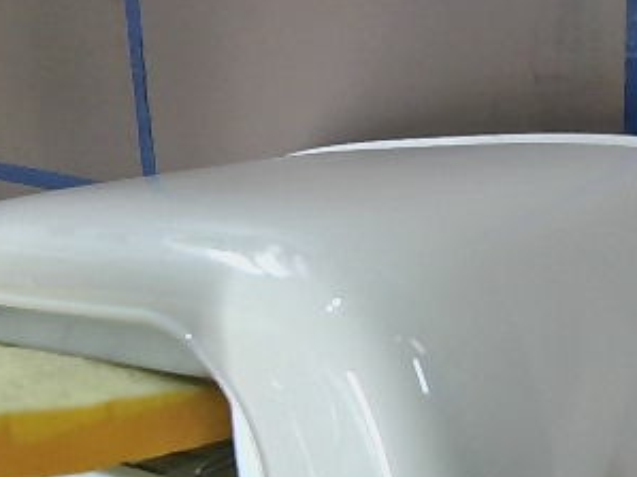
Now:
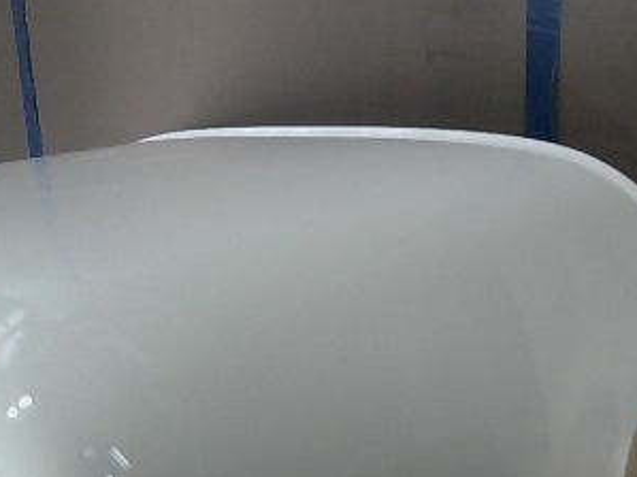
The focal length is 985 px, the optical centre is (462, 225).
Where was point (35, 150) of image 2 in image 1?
[148, 170]
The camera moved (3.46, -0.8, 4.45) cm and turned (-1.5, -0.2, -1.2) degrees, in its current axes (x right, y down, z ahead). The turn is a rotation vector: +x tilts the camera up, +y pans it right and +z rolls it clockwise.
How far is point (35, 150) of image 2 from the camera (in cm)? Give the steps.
Same point in image 1: (148, 170)
Lens distortion: small
Without the rotation = (148, 170) rotated by (1.5, 0.2, 1.2) degrees = (153, 138)
Disparity in x = 153 - 35 = 118 px
Pixels from centre = 153 - 462 = -309 px
Depth = (focal length * move right - pixels from centre * move ahead) / disparity = (985 * 3.46 - (-309) * 4.45) / 118 = (3408.1 - (-1375.05)) / 118 = 4783.15 / 118 = 40.5 cm
